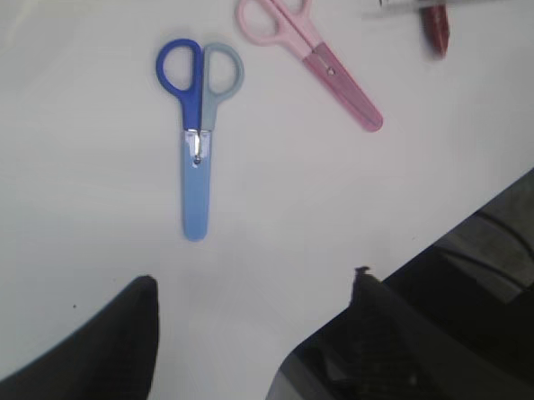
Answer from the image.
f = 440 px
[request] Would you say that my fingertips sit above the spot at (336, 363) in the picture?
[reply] yes
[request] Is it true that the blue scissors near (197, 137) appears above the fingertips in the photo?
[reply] yes
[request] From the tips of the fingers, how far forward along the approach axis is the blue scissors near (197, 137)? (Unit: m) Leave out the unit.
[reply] 0.162
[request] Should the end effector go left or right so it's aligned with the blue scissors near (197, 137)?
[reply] left
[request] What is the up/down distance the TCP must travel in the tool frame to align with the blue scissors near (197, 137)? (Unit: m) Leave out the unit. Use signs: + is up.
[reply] +0.006
